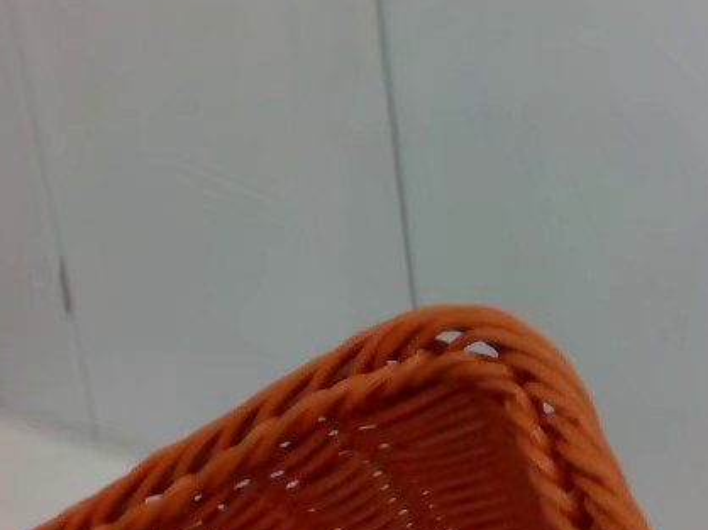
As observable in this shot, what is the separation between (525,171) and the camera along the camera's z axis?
22.35 inches

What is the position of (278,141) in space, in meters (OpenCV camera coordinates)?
(-0.050, -0.082, 0.683)

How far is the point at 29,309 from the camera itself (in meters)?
0.937

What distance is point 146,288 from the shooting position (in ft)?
2.702

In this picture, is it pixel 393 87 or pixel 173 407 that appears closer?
pixel 393 87

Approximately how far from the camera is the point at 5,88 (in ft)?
2.819

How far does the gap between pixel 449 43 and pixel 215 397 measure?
1.200 feet

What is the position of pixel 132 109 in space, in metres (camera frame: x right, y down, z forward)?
(-0.163, -0.116, 0.767)

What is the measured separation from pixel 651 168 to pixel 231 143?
1.010 feet

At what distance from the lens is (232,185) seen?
724mm

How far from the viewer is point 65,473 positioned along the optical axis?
902 mm

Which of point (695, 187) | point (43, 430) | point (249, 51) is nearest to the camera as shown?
point (695, 187)

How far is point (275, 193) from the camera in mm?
700

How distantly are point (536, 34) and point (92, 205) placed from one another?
0.433 meters

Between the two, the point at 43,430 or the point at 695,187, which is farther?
the point at 43,430

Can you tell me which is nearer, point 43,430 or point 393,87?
point 393,87

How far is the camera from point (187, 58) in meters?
0.713

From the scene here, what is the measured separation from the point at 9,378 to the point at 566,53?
0.671 meters

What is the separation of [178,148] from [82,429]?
1.057 feet

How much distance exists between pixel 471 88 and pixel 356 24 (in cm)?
8.7

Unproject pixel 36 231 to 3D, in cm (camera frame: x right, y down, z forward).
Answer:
(-27.1, -2.9, 89.6)

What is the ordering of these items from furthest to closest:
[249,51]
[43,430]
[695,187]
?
[43,430] → [249,51] → [695,187]

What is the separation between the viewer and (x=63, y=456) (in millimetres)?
940
